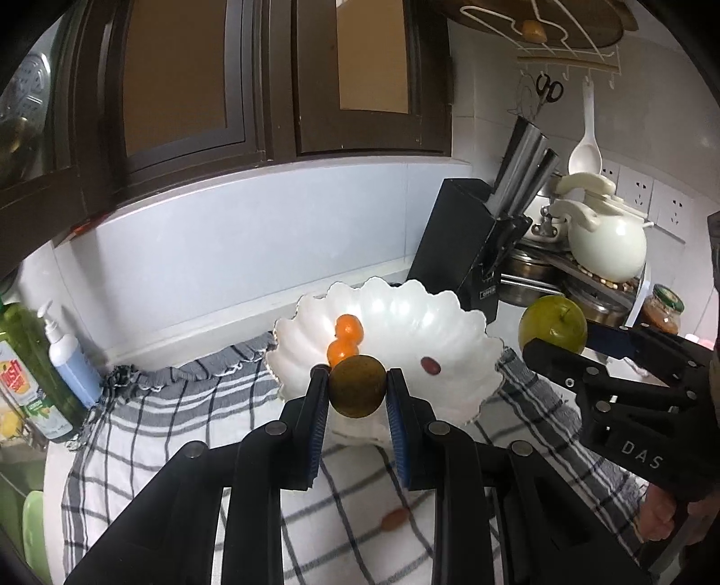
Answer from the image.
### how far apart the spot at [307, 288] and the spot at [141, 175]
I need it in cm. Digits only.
37.6

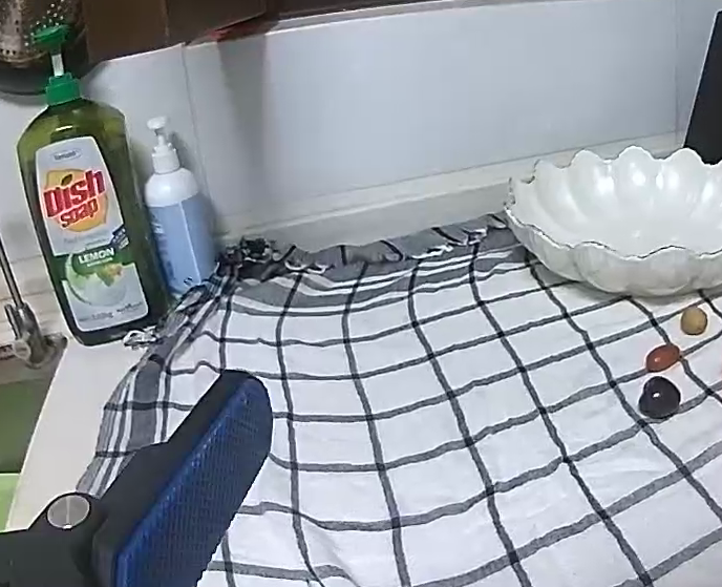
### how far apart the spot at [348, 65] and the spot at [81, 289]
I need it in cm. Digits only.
35.7

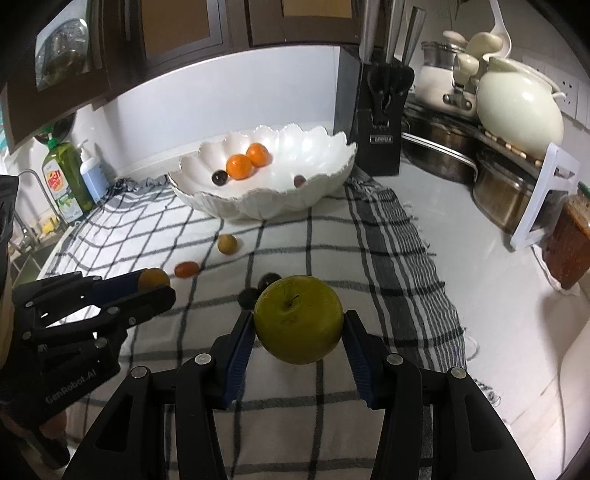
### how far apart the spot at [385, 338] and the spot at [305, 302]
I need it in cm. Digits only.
10.5

